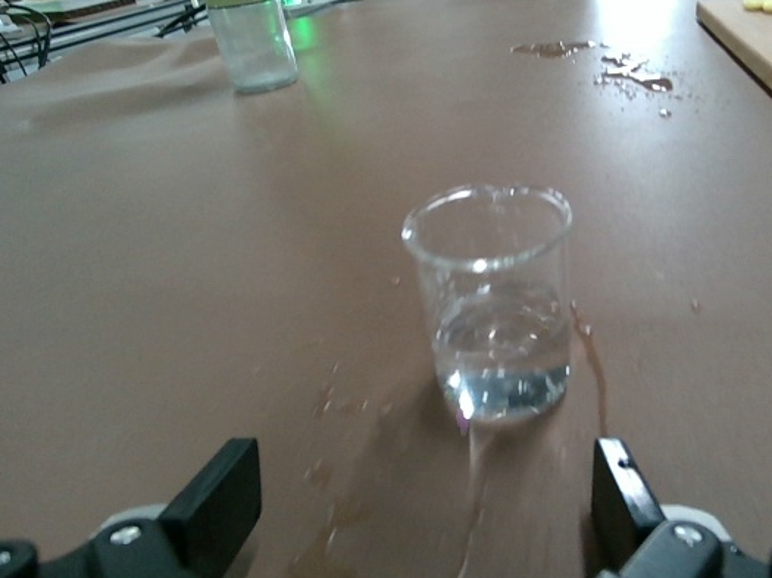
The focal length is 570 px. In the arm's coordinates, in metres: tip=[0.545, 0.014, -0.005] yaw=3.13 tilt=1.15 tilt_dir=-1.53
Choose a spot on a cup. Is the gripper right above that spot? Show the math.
Cup: at (487, 244)
Spot straight below the gripper: (435, 465)
Offset right in the picture ≈ 0.022 m
Offset up in the picture ≈ 0.059 m
Picture right, in the arm's axes = (cos(yaw), sin(yaw)) = (cos(3.13), sin(3.13)) = (-1.000, 0.012)
Picture up, in the arm's axes = (-sin(yaw), cos(yaw)) = (-0.012, -1.000)
Move = offset right × picture right + offset up × picture up = 0.022 × (-1.000, 0.012) + 0.059 × (-0.012, -1.000) = (-0.023, -0.059) m
New position = tip + move = (0.545, 0.014) + (-0.023, -0.059) = (0.522, -0.045) m
Length of the move = √((-0.023)² + (-0.059)²) = 0.063 m
Lined up (within 0.02 m)? 0.063 ≥ 0.02, so no
